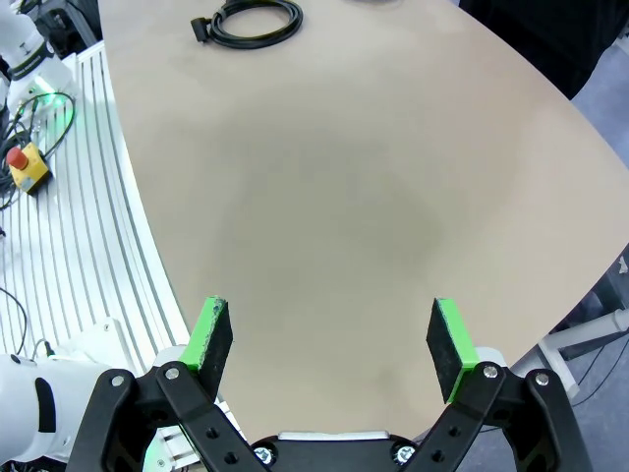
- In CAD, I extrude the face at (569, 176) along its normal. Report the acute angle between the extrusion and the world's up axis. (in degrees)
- 0°
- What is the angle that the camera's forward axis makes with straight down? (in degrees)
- 23°
